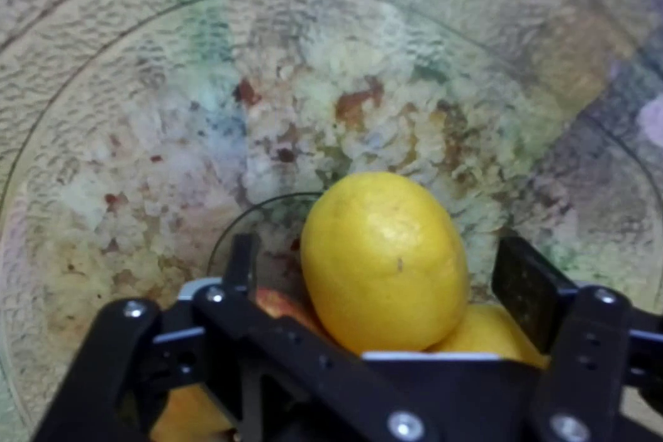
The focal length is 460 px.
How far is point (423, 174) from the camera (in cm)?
18.5
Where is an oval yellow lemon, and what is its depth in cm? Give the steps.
Position in the image: (383, 260)
Opposite edges: (301, 267), (465, 257)
Size in the image = sqrt((465 - 301)^2 + (267 - 257)^2) = 164 px
Physical size: about 5.8 cm
Depth = focal length * physical size / size in the image = 460 * 5.8 / 164 = 16.3 cm
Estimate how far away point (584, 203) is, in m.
0.190
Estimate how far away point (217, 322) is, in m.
0.105
